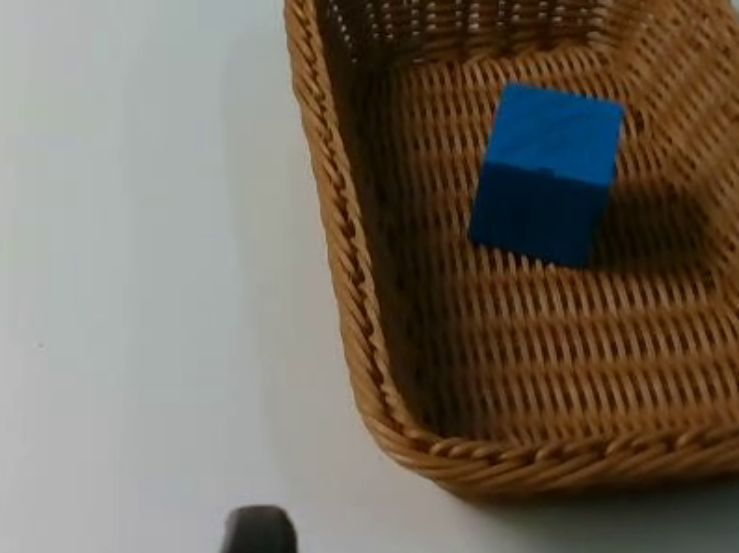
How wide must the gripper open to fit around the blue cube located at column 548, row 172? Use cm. 4.8 cm
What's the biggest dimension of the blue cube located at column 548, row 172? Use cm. 7.1 cm
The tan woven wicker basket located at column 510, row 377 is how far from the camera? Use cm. 46.3 cm
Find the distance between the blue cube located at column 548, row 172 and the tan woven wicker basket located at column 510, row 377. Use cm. 8.4 cm
